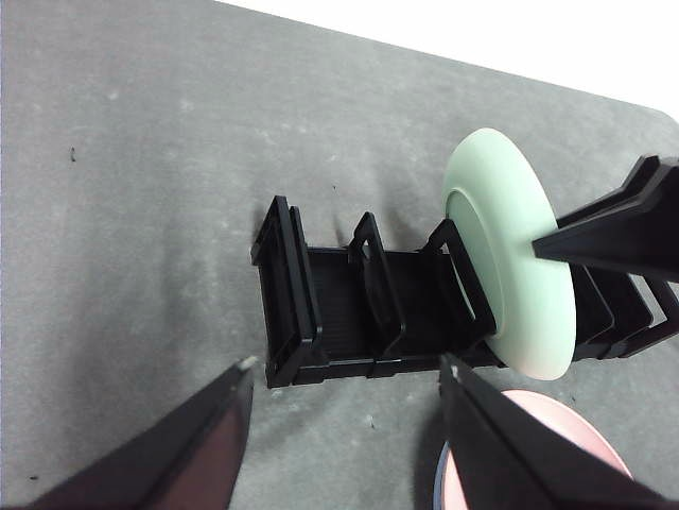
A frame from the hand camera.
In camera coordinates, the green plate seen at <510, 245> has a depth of 30.2 centimeters.
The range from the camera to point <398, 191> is 53.6 centimeters.
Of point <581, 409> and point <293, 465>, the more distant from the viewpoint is point <581, 409>.
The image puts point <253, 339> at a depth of 37.1 centimeters.
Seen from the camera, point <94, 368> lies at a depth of 31.8 centimeters.
